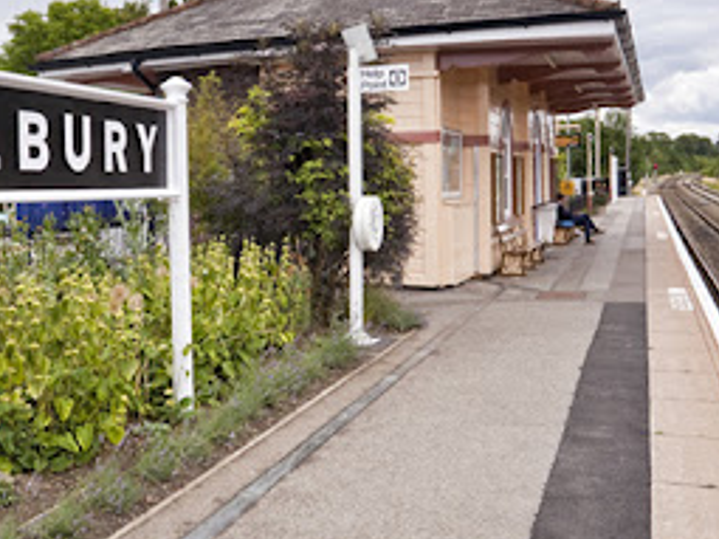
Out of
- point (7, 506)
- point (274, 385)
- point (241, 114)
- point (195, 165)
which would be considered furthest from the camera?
point (195, 165)

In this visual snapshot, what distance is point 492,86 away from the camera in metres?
16.2

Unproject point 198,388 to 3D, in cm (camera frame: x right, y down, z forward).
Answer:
(-116, 84, 621)

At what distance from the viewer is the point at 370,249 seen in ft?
27.5

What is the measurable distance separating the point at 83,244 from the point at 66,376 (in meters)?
3.56

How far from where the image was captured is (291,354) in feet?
24.7

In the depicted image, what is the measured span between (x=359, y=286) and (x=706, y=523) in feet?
14.8

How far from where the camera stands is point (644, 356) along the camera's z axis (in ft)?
28.4

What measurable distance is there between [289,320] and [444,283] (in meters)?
5.62

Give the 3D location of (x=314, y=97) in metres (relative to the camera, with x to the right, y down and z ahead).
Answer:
(-0.48, -1.74, 8.82)

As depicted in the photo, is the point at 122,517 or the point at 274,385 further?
the point at 274,385

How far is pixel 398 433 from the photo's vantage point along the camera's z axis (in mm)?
5880

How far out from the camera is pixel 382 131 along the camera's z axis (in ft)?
30.2

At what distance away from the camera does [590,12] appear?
11665 mm

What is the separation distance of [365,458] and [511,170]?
14.6 m

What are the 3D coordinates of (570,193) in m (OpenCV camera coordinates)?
(8.75, -3.29, 38.89)

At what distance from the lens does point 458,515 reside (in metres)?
4.50

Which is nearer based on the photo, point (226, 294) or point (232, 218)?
point (226, 294)

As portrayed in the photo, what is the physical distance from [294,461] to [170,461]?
788 millimetres

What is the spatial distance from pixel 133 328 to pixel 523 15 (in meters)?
8.26

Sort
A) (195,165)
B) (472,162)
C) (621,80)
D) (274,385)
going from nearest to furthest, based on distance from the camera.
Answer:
(274,385), (195,165), (472,162), (621,80)

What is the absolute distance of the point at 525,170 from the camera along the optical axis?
21034mm

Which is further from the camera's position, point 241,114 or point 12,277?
point 241,114
